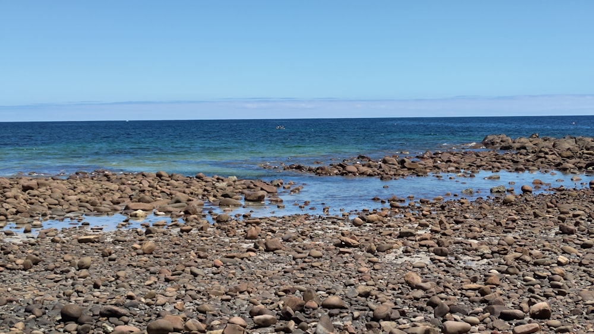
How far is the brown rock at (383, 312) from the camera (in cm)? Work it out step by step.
Edges: (373, 312), (391, 312)
Actual span: about 22.5 cm
Apparent span = 391 - 373 = 18 px
Focal length: about 550 px
Distance = focal length * actual span / apparent span = 550 * 22.5 / 18 = 687.5 cm
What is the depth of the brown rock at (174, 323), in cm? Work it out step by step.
Edges: (168, 314), (182, 330)
Actual span: about 24.6 cm
Apparent span = sqrt((182 - 168)^2 + (330 - 314)^2) = 21 px
Distance = focal length * actual span / apparent span = 550 * 24.6 / 21 = 644.3 cm
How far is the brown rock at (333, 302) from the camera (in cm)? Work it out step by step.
Edges: (321, 302), (343, 301)
Actual span: about 28.5 cm
Apparent span = sqrt((343 - 321)^2 + (302 - 301)^2) = 22 px
Distance = focal length * actual span / apparent span = 550 * 28.5 / 22 = 712.5 cm
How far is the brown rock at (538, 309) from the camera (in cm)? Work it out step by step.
Edges: (529, 311), (551, 310)
Actual span: about 27.1 cm
Apparent span = sqrt((551 - 529)^2 + (311 - 310)^2) = 22 px
Distance = focal length * actual span / apparent span = 550 * 27.1 / 22 = 677.5 cm
